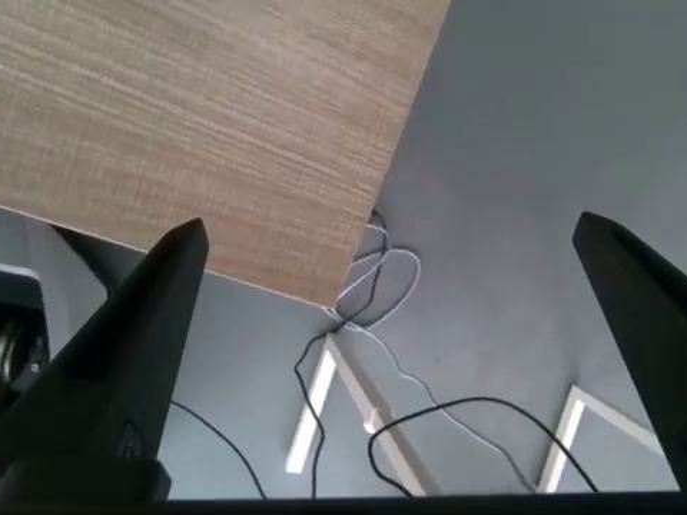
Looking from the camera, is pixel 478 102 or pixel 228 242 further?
pixel 478 102

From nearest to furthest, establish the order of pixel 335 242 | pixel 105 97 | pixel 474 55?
pixel 105 97 → pixel 335 242 → pixel 474 55

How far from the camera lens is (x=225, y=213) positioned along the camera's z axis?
27.0cm

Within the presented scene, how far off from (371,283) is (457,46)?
0.593 metres

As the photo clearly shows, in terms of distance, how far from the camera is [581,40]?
114.7cm

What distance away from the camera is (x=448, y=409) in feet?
4.086

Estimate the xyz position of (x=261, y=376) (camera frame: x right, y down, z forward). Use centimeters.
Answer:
(-18.9, 27.8, 108.8)

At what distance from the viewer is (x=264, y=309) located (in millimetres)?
1065

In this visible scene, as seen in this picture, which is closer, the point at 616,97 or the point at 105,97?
the point at 105,97

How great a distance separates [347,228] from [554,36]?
1.117 m

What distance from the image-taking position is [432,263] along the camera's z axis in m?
1.155

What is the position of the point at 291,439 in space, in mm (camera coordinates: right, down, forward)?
(-124, 443, 1130)

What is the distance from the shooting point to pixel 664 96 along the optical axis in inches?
48.89

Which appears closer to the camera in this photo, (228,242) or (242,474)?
(228,242)

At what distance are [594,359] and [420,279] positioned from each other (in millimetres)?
620

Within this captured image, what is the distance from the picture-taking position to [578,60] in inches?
45.50

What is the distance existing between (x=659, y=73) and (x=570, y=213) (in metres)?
0.448

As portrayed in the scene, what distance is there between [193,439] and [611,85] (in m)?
1.370

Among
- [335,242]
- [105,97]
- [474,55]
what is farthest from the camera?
[474,55]

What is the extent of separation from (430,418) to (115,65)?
1.184 metres

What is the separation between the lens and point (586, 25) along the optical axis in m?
1.140

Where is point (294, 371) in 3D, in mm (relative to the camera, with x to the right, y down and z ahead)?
(-114, 269, 1105)

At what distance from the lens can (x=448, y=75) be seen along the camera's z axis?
1083 mm
